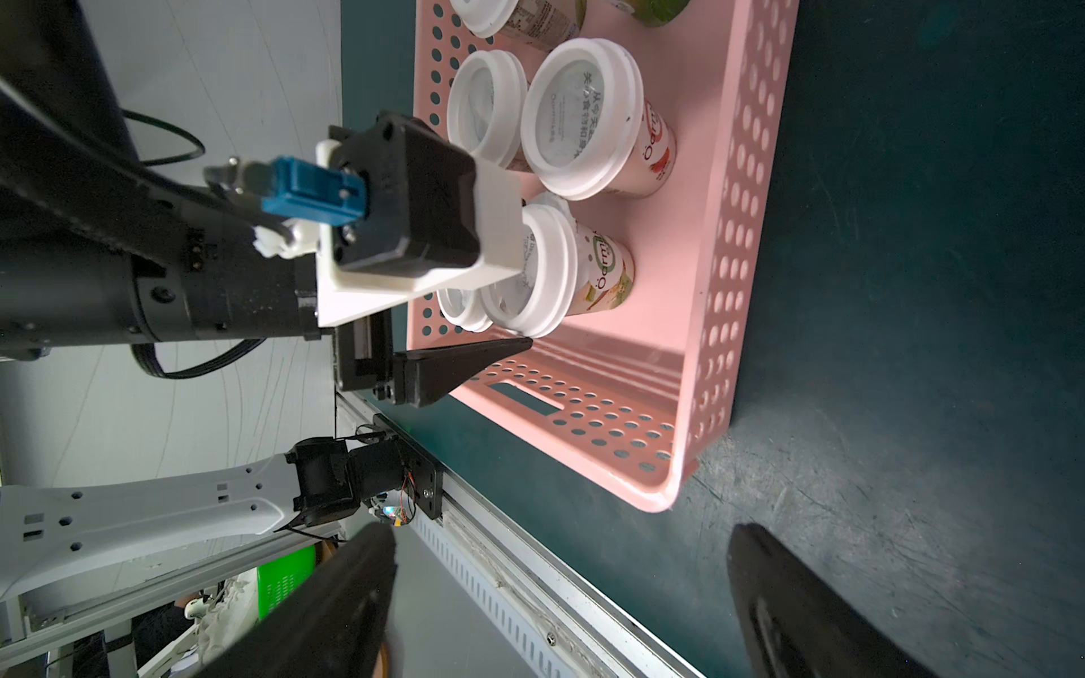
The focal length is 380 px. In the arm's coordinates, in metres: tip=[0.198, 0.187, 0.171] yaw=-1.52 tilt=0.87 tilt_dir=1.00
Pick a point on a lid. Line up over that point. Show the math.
Lid: pixel (525, 302)
Going straight down, the gripper lands at: (758, 429)
Error right in the image ~ -0.092 m
Error up in the image ~ 0.065 m
Image right, in the arm's axes = (cos(yaw), sin(yaw)) = (cos(-1.52), sin(-1.52)) = (0.051, -0.999)
Image up, in the arm's axes = (-sin(yaw), cos(yaw)) = (0.999, 0.051)
Move = error right * image right + error up * image up = -0.092 * (0.051, -0.999) + 0.065 * (0.999, 0.051) = (0.060, 0.095) m
New position = tip + move = (0.198, 0.187) + (0.060, 0.095) = (0.258, 0.282) m
Length of the move = sqrt(0.060**2 + 0.095**2) = 0.112 m
Already lined up (within 0.02 m)? 0.112 >= 0.02, so no
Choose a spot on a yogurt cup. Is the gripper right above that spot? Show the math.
Yogurt cup: pixel (597, 139)
Going straight down, the gripper lands at: (758, 429)
Error right in the image ~ -0.048 m
Error up in the image ~ 0.137 m
Image right, in the arm's axes = (cos(yaw), sin(yaw)) = (cos(-1.52), sin(-1.52)) = (0.051, -0.999)
Image up, in the arm's axes = (-sin(yaw), cos(yaw)) = (0.999, 0.051)
Move = error right * image right + error up * image up = -0.048 * (0.051, -0.999) + 0.137 * (0.999, 0.051) = (0.134, 0.055) m
New position = tip + move = (0.198, 0.187) + (0.134, 0.055) = (0.332, 0.242) m
Length of the move = sqrt(0.134**2 + 0.055**2) = 0.145 m
Lined up (within 0.02 m)? 0.145 >= 0.02, so no
